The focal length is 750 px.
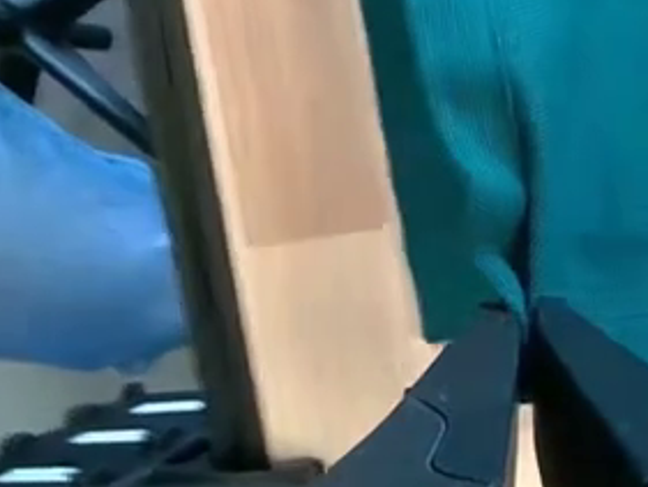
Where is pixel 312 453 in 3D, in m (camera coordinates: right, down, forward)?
(-0.002, 0.063, 0.231)

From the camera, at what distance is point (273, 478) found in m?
0.234

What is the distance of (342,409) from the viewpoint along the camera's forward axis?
0.222 meters

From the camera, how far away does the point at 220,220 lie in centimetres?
23.3

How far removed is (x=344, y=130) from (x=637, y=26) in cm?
8.2

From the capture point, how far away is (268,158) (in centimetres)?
22.0

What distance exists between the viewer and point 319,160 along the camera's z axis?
21.2 centimetres

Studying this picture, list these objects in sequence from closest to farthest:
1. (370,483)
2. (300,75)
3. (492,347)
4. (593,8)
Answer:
(370,483)
(492,347)
(593,8)
(300,75)

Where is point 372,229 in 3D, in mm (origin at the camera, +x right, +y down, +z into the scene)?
(14, -4, 208)

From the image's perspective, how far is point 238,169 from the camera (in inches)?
8.89

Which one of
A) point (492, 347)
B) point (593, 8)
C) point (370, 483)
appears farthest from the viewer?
point (593, 8)

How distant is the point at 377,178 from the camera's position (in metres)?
0.204

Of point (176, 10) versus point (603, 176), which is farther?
point (176, 10)

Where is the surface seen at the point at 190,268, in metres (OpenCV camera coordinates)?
(-0.040, 0.008, 0.243)

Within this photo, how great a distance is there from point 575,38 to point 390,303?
87mm

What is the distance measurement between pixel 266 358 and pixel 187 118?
0.076 m

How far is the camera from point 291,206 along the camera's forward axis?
219 millimetres

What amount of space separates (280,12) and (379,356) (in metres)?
0.100

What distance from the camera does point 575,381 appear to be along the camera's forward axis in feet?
0.250

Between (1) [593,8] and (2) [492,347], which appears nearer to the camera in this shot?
(2) [492,347]

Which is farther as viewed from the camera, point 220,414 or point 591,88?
point 220,414

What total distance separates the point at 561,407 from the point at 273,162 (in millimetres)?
148

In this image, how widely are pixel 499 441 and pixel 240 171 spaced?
17.0 centimetres
